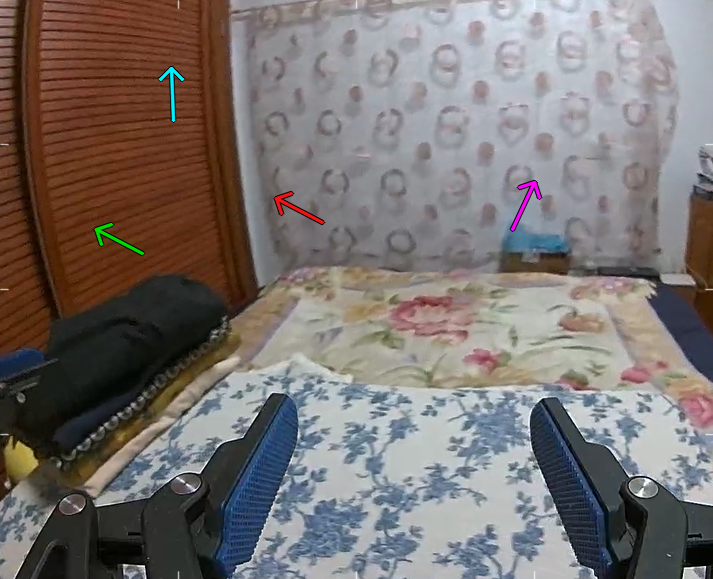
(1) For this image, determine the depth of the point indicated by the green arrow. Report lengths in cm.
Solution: 88.8 cm or so.
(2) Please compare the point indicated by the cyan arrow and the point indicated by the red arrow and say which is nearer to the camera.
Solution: The point indicated by the cyan arrow is closer.
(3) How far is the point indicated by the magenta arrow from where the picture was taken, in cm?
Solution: It's about 191.5 cm away.
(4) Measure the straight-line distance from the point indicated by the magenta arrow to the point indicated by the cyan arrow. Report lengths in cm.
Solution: approx 168.7 cm
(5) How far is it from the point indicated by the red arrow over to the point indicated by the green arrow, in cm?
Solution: Looks like 152.3 cm.
